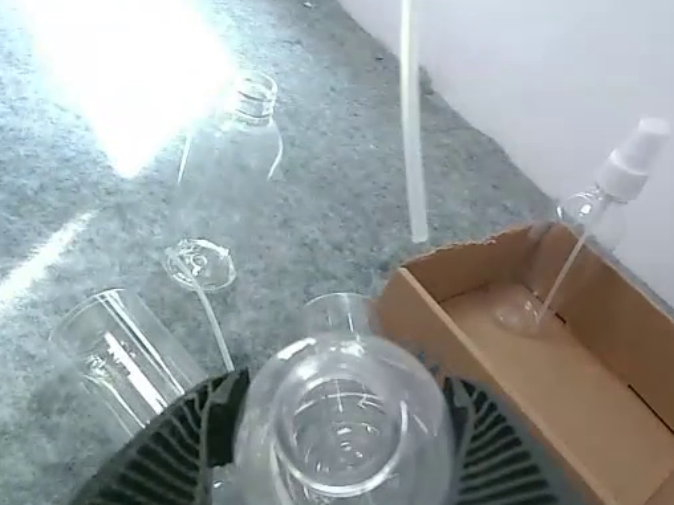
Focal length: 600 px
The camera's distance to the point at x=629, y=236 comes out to 0.493 metres.
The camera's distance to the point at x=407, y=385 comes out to 0.119 metres.
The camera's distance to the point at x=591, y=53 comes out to 0.490 metres.
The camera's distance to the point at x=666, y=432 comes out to 0.358 metres.
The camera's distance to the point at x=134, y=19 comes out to 0.495 metres.
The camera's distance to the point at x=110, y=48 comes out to 0.451 metres.
